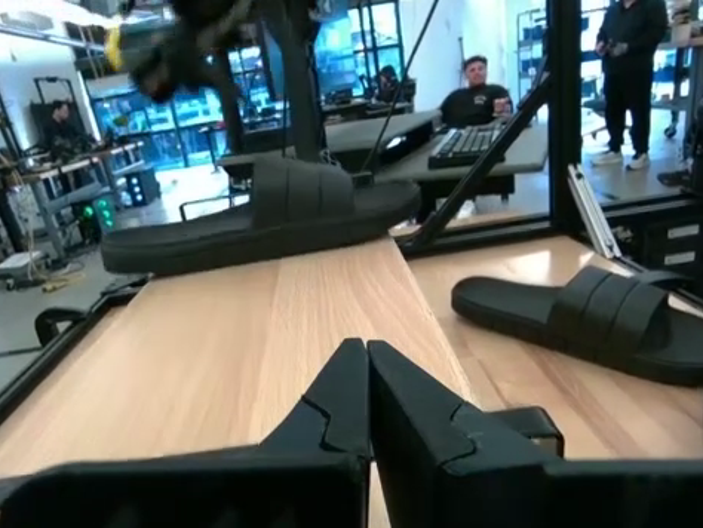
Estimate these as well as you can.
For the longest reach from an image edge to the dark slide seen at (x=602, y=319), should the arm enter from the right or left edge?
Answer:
left
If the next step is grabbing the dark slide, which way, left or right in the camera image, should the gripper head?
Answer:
right
